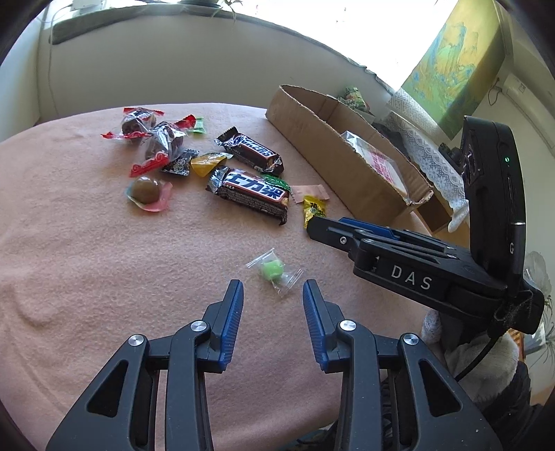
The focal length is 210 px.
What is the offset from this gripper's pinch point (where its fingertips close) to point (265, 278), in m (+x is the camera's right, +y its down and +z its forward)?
(-0.005, 0.000, 0.025)

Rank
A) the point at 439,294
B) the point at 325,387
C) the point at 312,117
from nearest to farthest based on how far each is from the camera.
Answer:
the point at 439,294 → the point at 325,387 → the point at 312,117

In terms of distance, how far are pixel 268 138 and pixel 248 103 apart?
1.782 ft

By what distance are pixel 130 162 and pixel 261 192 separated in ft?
0.452

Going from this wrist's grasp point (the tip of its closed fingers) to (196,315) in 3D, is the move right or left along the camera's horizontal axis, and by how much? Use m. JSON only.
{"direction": "left", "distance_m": 0.049}

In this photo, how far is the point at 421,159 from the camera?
919mm

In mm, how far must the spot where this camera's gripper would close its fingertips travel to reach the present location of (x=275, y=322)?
29

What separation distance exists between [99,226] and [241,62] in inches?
26.95

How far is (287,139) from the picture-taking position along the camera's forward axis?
0.295 metres

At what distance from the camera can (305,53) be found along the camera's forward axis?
0.576 metres

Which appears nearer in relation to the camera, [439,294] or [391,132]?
[439,294]

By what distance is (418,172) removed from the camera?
0.291m

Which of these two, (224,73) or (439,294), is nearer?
(439,294)

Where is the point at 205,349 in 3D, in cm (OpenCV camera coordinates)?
(-2.5, 4.4, 6.8)

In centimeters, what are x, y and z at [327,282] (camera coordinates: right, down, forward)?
(4.5, 4.3, 17.1)

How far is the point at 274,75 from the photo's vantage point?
0.623 m

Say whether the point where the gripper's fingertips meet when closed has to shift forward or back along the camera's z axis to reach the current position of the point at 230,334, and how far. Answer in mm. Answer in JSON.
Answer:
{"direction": "back", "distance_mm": 51}

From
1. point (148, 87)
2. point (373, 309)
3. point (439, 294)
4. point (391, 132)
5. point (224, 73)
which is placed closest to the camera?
point (439, 294)

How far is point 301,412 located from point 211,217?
0.164m

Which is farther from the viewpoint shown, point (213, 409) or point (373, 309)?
point (373, 309)

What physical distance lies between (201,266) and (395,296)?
0.629ft

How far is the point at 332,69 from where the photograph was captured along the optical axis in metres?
0.665

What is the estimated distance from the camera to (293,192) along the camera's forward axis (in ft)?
0.734

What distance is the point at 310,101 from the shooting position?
33.6 cm

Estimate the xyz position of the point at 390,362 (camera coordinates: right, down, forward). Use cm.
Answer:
(4.5, 5.1, 6.1)

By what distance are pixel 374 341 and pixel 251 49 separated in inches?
30.40

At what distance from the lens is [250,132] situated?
0.271m
